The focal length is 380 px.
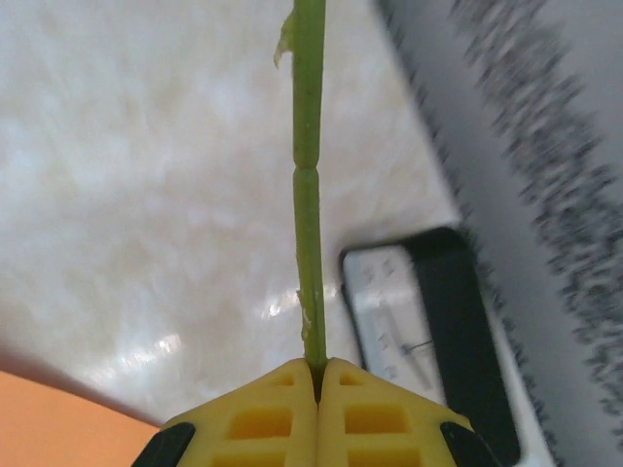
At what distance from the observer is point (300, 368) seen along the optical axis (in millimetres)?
85

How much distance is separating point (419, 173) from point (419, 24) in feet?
0.459

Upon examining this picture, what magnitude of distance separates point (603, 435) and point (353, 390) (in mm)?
356

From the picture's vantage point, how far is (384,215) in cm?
31.2

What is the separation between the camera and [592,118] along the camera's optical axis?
0.783 ft

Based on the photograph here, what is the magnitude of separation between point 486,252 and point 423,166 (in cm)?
11.0

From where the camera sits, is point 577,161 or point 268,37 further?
point 268,37

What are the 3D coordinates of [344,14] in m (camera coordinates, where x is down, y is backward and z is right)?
(-0.188, -0.320, 0.027)

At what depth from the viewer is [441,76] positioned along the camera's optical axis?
341 millimetres

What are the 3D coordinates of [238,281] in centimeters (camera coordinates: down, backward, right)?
(3.2, -27.8, -5.3)

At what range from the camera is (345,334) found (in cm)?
29.5

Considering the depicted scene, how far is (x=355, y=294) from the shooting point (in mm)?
281

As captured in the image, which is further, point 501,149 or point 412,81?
point 412,81

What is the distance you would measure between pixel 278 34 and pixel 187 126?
0.107m

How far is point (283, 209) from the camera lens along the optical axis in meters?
0.291

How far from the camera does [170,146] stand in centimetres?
27.5

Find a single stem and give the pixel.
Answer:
(309, 195)

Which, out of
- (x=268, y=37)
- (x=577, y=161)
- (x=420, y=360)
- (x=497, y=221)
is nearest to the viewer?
(x=420, y=360)
